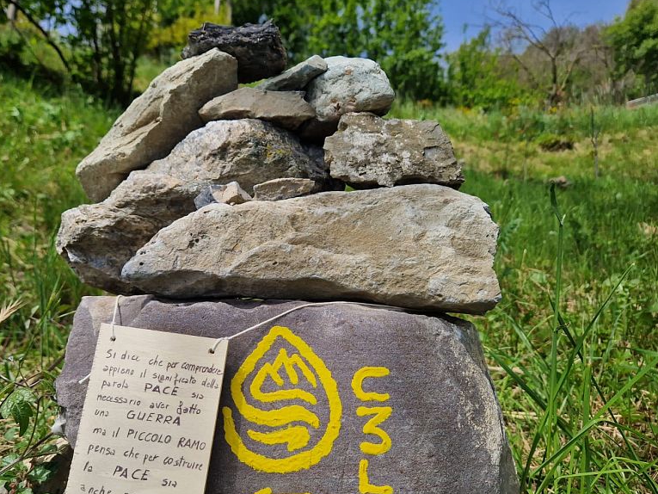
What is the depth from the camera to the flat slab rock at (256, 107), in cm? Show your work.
Edge pixels: (203, 105), (315, 115)
Physical size parallel to the image plane ≈ 10.5 cm
Size in the image = √((315 − 203)² + (115 − 105)²) = 112 px
Focal length ≈ 550 px
Distance = focal length × physical size / size in the image = 550 × 10.5 / 112 = 51.6 cm
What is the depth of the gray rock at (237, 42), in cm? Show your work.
Edge pixels: (182, 54), (286, 51)
Physical size parallel to the image plane ≈ 10.3 cm
Size in the image = √((286 − 182)² + (54 − 51)²) = 104 px
Distance = focal length × physical size / size in the image = 550 × 10.3 / 104 = 54.5 cm
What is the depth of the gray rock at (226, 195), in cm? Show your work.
Edge pixels: (194, 203), (251, 197)
Physical size parallel to the image plane ≈ 5.0 cm
Size in the image = √((251 − 194)² + (203 − 197)²) = 57 px
Distance = focal length × physical size / size in the image = 550 × 5.0 / 57 = 48.2 cm
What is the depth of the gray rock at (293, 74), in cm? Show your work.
Edge pixels: (263, 89), (324, 58)
Physical size parallel to the image plane ≈ 6.5 cm
Size in the image = √((324 − 263)² + (89 − 58)²) = 68 px
Distance = focal length × physical size / size in the image = 550 × 6.5 / 68 = 52.6 cm
